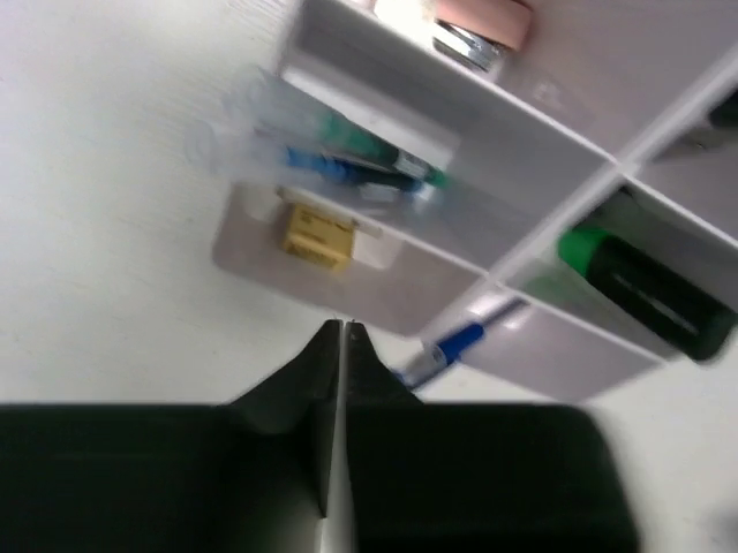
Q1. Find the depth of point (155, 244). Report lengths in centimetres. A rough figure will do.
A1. Roughly 24 centimetres from the viewpoint.

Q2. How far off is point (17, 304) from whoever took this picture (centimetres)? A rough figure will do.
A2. Approximately 24 centimetres.

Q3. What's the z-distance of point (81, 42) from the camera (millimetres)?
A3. Close to 194 millimetres.

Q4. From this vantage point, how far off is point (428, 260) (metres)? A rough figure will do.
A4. The depth is 0.21 metres.

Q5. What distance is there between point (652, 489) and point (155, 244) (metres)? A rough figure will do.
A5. That's roughly 0.42 metres.

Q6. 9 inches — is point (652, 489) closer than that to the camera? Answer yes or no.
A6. No

